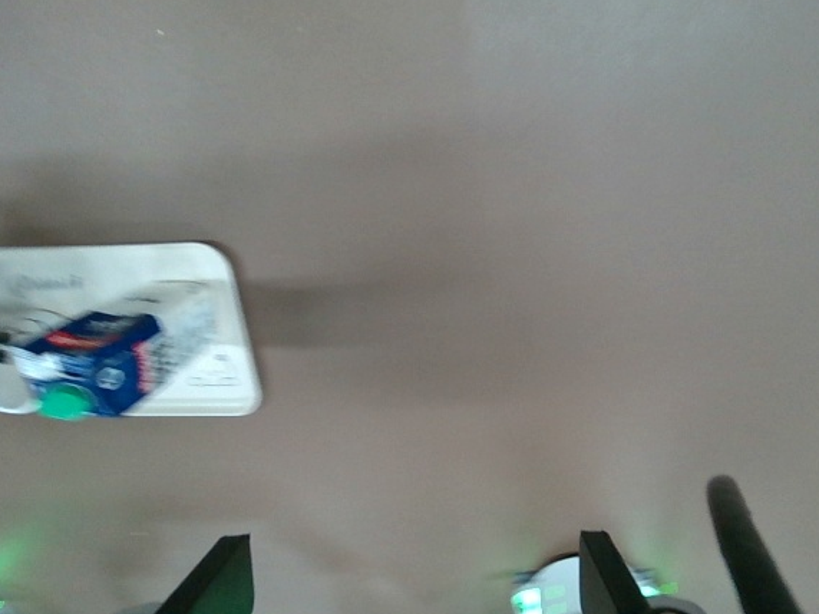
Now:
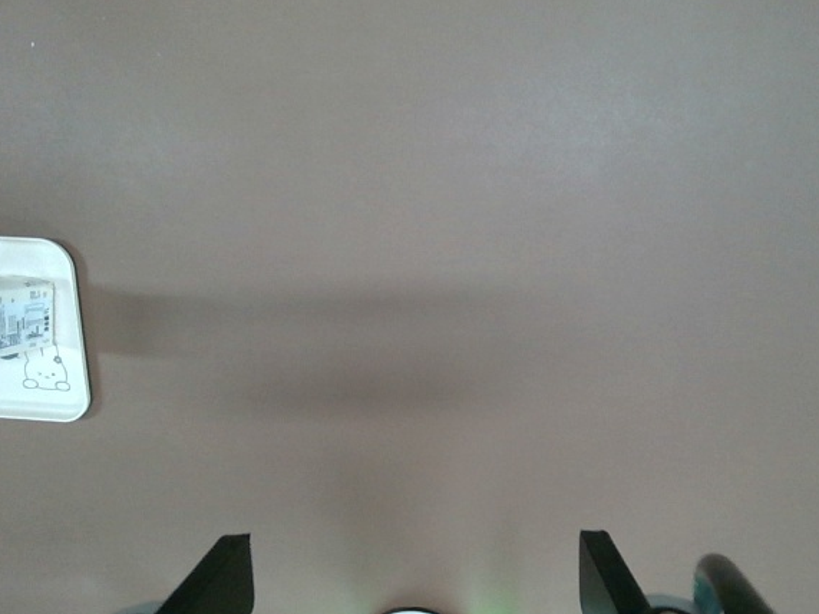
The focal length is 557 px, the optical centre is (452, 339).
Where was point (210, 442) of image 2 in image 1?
[378, 422]
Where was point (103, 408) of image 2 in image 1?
[275, 399]
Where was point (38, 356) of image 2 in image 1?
[205, 356]
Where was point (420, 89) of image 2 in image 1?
[602, 43]
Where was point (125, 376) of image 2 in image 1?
[289, 367]
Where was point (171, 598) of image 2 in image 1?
on the gripper
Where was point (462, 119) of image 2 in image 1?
[649, 74]
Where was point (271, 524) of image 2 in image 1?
[441, 490]
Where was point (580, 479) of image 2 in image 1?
[752, 432]
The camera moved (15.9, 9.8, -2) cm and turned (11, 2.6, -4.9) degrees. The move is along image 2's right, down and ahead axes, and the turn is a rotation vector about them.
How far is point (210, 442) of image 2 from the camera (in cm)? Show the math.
In image 1: (378, 422)
Lens distortion: small
Corrected for the turn = (378, 422) rotated by (-11, -2.6, 4.9) degrees = (336, 529)
Shift in x = 336 − 210 = 126 px
Pixels from centre = 336 − 452 = -116 px
Depth = (focal length × move right − pixels from centre × move ahead) / shift = (557 × 15.9 − (-116) × (-2)) / 126 = (8856.3 − 232) / 126 = 8624.3 / 126 = 68.4 cm
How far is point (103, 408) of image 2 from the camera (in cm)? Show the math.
In image 1: (275, 399)
Lens distortion: small
Corrected for the turn = (275, 399) rotated by (-11, -2.6, 4.9) degrees = (230, 495)
Shift in x = 230 − 103 = 127 px
Pixels from centre = 230 − 452 = -222 px
Depth = (focal length × move right − pixels from centre × move ahead) / shift = (557 × 15.9 − (-222) × (-2)) / 127 = (8856.3 − 444) / 127 = 8412.3 / 127 = 66.2 cm
